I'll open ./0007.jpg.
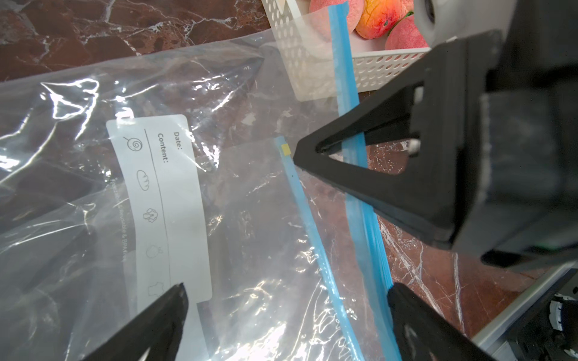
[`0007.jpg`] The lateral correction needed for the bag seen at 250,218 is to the left.
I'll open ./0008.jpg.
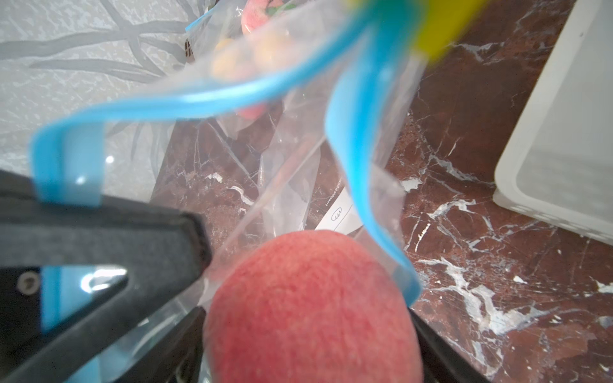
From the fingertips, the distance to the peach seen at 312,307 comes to 1.4 inches.
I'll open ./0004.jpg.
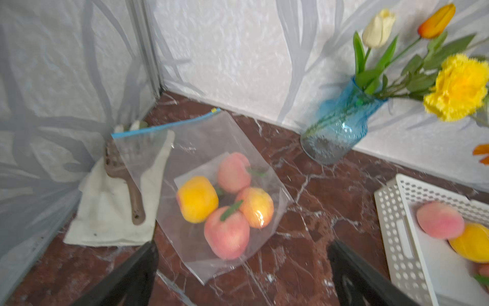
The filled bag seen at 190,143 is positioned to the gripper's left.
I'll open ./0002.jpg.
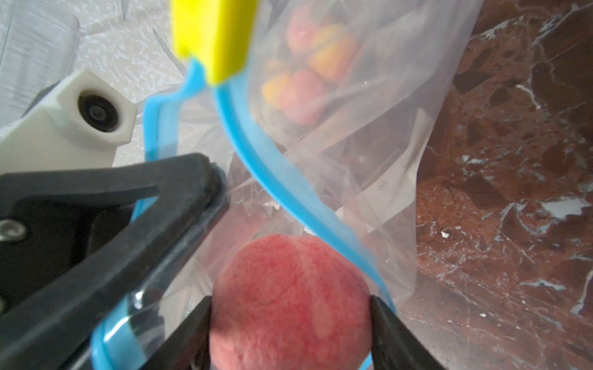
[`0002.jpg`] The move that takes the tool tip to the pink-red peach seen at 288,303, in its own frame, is 0.0 inches left, 0.7 inches up and 0.5 inches back.
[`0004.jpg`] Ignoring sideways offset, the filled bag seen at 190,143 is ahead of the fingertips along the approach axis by 12.9 inches.
